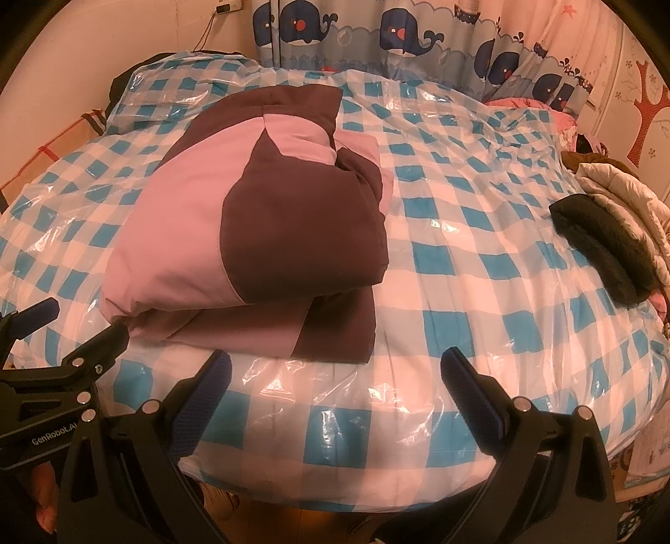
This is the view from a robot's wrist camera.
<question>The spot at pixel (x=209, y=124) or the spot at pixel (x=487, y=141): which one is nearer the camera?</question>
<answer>spot at pixel (x=209, y=124)</answer>
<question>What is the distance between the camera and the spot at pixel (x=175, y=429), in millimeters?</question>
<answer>59</answer>
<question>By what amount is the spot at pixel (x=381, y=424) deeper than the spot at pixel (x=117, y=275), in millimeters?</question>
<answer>47</answer>
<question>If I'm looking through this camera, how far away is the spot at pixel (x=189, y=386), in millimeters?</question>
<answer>78</answer>
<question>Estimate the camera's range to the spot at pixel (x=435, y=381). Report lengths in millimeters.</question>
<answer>232</answer>
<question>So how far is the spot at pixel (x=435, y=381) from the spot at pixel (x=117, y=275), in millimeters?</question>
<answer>313</answer>
